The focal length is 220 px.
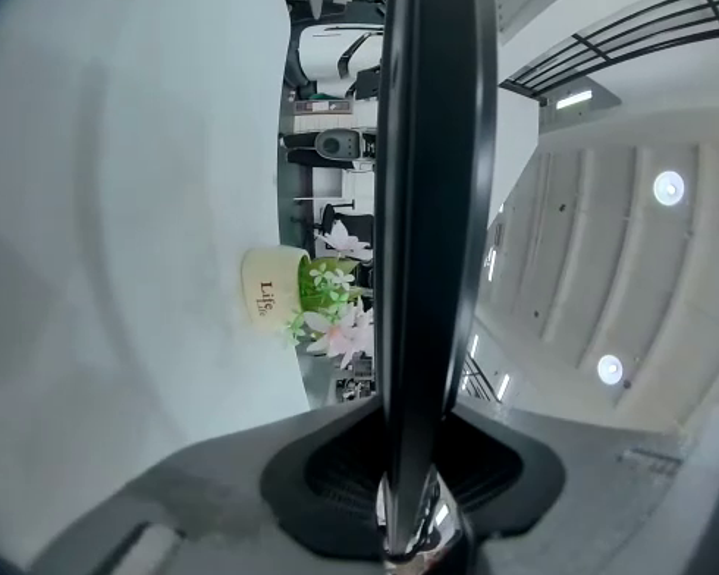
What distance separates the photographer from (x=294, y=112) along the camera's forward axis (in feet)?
6.787

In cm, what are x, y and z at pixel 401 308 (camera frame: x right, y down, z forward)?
(1.3, 0.7, 6.7)

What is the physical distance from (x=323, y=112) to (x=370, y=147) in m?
0.862

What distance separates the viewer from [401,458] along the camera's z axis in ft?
0.251

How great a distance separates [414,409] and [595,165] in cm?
611.0

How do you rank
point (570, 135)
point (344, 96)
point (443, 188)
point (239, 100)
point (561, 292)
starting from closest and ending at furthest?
point (443, 188), point (239, 100), point (344, 96), point (570, 135), point (561, 292)

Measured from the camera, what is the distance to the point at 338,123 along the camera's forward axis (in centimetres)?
214.3

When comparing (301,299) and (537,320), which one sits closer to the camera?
(301,299)

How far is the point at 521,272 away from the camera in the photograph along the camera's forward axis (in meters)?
5.225

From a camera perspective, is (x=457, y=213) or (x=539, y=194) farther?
(x=539, y=194)

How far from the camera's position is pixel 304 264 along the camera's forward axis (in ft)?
1.064

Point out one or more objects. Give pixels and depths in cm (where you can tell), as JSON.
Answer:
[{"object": "keyboard", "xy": [432, 197], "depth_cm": 5.9}, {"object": "white table", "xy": [118, 197]}]

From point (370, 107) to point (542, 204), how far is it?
196.53 inches

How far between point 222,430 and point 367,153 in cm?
216.2

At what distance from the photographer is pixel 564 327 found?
12.731ft

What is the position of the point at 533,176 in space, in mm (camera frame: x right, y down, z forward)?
(4584, -3052, 4438)

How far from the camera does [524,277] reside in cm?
511.9

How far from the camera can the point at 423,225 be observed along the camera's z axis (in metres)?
0.061
